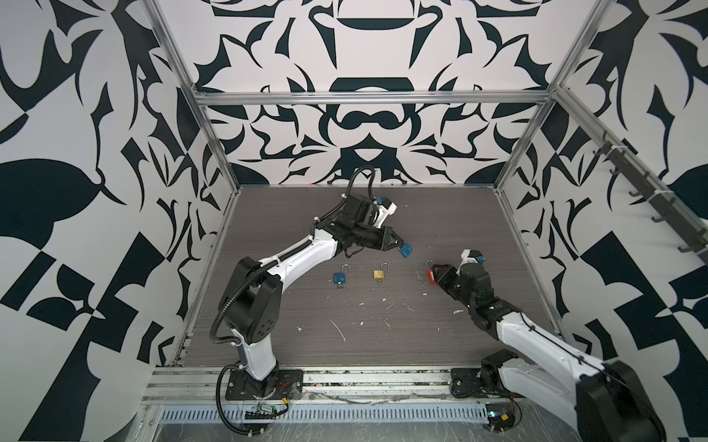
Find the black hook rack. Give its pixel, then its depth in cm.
(697, 237), 51.2 cm
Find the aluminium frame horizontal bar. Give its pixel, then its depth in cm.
(534, 97), 96.5 cm
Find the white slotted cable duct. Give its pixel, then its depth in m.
(328, 413), 0.716 m
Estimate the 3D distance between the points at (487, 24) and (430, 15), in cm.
17.2
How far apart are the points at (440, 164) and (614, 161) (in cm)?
59.6
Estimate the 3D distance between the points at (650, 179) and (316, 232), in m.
0.758
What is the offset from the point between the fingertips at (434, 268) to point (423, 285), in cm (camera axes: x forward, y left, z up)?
6.3, 1.9, -6.8
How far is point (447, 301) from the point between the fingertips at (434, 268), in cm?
12.8
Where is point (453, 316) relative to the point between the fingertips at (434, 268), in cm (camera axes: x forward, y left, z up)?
-0.1, -5.8, -15.2
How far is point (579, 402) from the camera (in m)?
0.434
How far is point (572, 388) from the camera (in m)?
0.461
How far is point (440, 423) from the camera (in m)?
0.707
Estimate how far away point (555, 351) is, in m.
0.494
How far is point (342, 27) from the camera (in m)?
0.800
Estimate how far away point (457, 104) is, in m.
0.997
